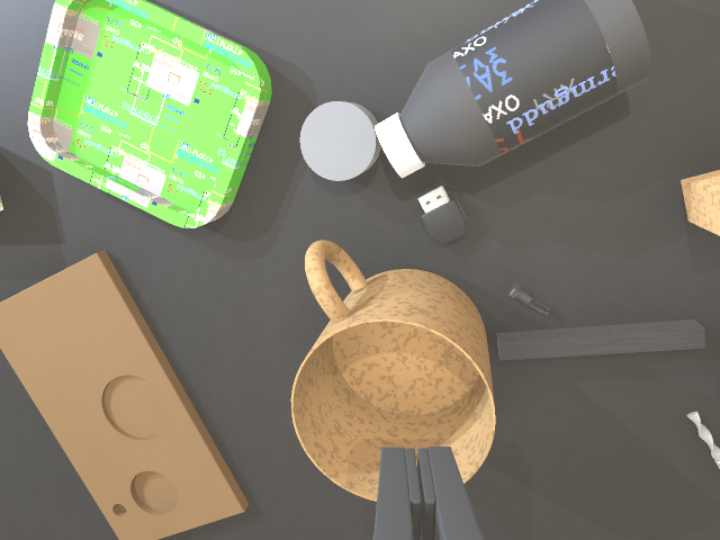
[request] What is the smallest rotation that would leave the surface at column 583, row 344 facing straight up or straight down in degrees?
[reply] 0
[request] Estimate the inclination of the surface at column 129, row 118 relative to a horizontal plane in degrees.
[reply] 0
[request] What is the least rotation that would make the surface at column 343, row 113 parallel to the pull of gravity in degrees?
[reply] 90
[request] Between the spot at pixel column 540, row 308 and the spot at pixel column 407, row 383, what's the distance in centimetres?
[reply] 9.1
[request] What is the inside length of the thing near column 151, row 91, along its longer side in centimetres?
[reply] 11.0
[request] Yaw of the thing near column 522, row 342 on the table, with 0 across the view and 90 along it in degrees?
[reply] 8
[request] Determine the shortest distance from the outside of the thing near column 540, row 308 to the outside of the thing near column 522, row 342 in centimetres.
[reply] 1.0
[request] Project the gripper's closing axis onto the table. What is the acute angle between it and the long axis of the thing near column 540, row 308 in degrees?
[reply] 32
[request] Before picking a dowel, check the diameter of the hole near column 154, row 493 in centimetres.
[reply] 3.6
